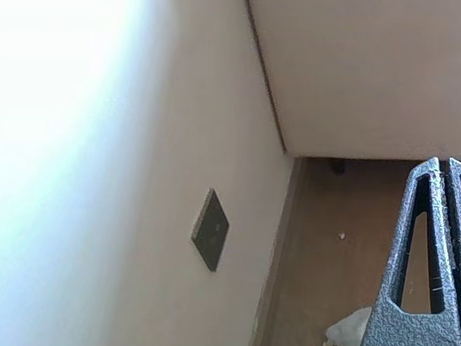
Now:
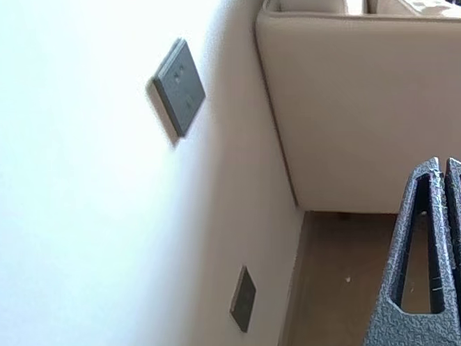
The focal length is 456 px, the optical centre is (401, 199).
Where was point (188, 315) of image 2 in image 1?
[121, 217]
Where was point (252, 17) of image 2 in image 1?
out of view
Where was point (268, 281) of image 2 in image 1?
[246, 225]
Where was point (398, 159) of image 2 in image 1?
[399, 86]
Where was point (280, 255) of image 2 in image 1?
[262, 199]
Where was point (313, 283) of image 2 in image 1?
[302, 241]
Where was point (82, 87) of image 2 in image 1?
out of view
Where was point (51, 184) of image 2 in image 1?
out of view
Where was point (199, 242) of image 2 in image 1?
[141, 128]
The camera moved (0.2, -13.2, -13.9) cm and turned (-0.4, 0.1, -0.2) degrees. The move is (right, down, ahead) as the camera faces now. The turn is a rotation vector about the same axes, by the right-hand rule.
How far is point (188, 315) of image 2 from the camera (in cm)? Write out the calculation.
Match in image 1: (121, 217)
Lens distortion: small
Without the rotation = (121, 217) rotated by (0.4, -0.1, 0.2) degrees = (120, 213)
Shift in y = 213 - 315 = -102 px
Pixels from centre = 213 - 199 = 14 px
Depth = (focal length * move down - pixels from centre * move ahead) / shift = (456 * (-13.2) - 14 * (-13.9)) / (-102) = (-6019.2 - (-194.6)) / (-102) = -5824.6 / (-102) = 57.1 cm
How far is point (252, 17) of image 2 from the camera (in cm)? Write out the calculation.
Match in image 1: out of view, so can't triangulate
Depth ~ 77.5 cm
